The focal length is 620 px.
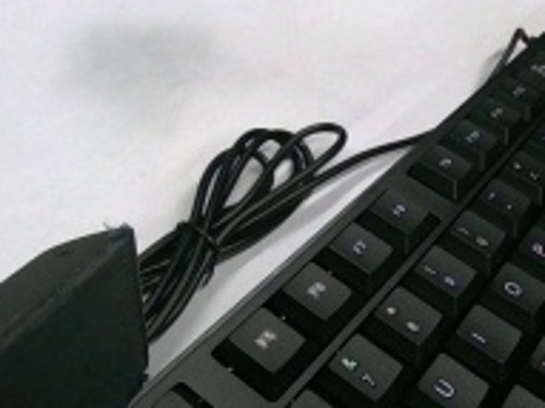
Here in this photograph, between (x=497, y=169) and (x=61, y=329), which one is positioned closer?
(x=61, y=329)

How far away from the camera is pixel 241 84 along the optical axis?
0.847ft

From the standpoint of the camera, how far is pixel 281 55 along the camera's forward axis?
0.274 metres

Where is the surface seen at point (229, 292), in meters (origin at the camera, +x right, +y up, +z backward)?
(-0.012, -0.026, -0.186)

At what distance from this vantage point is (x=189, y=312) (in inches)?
7.13

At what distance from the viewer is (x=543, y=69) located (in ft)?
0.777

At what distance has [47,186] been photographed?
0.215 meters

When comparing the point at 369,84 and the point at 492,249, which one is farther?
the point at 369,84

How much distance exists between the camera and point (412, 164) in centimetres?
19.8

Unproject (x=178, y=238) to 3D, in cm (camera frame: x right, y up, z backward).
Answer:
(-2.6, -1.0, -18.6)

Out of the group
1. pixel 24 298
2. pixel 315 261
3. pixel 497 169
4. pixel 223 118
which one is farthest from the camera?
pixel 223 118

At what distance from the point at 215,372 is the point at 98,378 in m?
0.069

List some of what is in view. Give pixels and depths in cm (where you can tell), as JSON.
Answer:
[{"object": "keys", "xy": [492, 298], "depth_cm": 16.1}, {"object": "coiled cable", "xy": [235, 198]}]

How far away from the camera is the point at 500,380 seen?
5.72 inches

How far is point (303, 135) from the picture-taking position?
223 mm

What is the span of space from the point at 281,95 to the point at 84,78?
0.250 ft

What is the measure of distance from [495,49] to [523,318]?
0.546 feet

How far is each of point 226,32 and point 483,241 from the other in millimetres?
164
